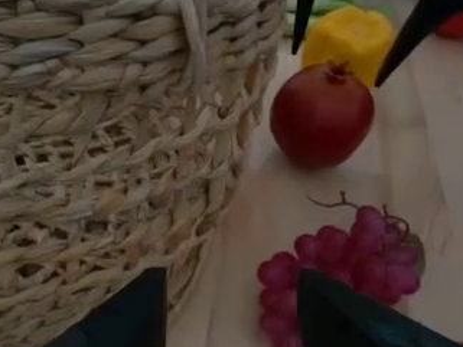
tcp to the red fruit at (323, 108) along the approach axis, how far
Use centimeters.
26.6

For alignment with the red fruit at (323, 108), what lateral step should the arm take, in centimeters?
right: 8.6

